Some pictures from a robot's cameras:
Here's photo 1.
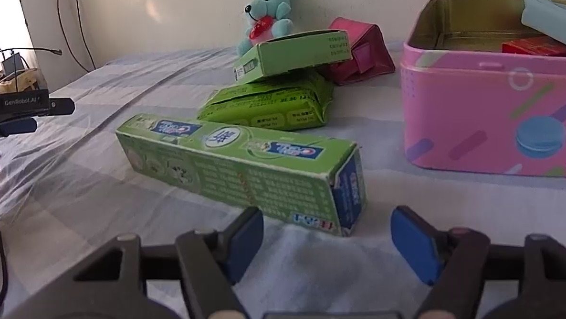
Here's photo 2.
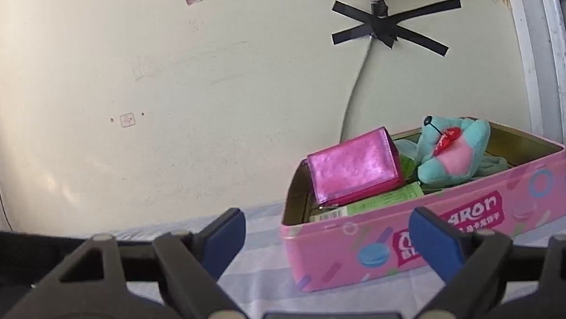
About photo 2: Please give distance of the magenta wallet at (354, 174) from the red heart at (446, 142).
My estimate is 10.6 centimeters.
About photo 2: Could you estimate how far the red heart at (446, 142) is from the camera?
Estimated at 37.3 centimeters.
